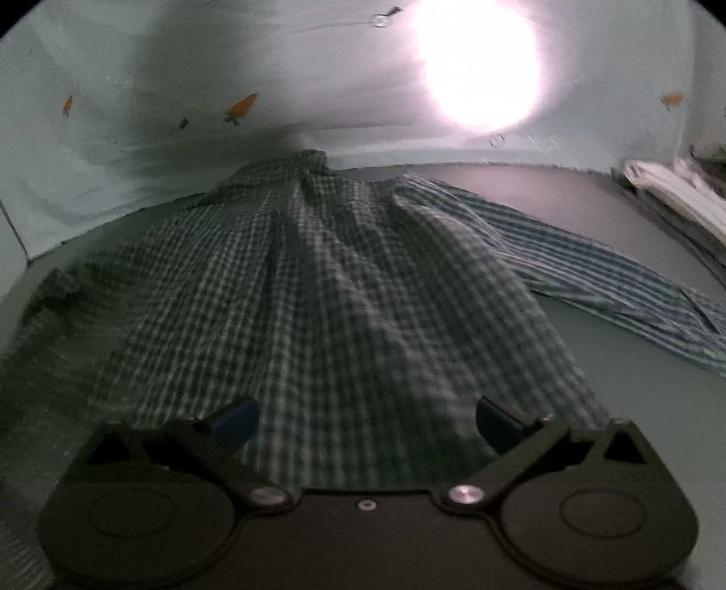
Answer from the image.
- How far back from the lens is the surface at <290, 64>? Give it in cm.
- 42.6 centimeters
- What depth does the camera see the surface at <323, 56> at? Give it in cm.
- 42.1 centimeters
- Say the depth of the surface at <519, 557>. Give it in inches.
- 1.5 inches
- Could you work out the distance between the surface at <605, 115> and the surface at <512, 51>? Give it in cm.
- 23.9 centimeters
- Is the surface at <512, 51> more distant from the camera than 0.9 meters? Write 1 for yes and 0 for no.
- 0
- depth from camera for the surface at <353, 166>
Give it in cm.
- 55.4 centimeters
